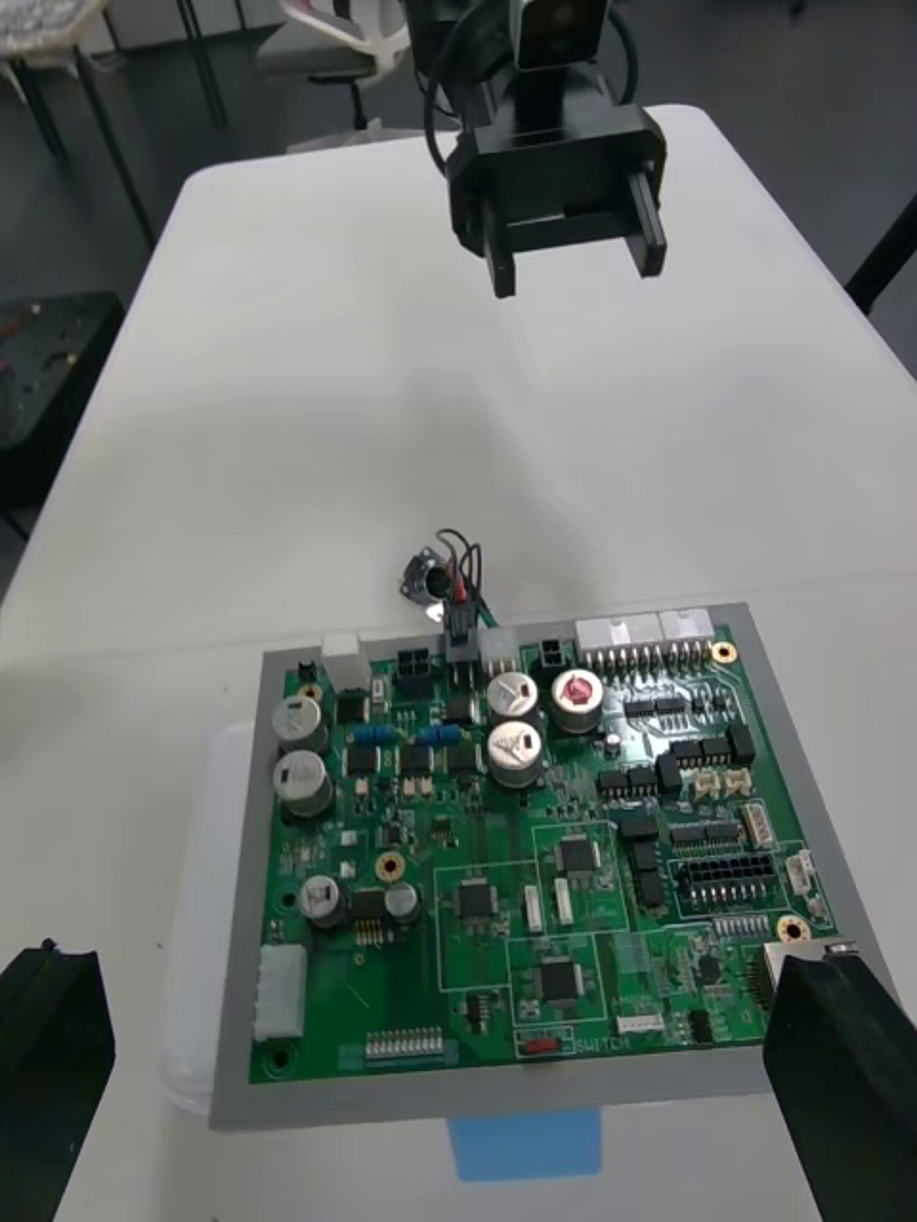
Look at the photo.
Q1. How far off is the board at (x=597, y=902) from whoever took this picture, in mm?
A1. ~228 millimeters.

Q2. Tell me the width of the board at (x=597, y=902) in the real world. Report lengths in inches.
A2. ~6.7 inches.

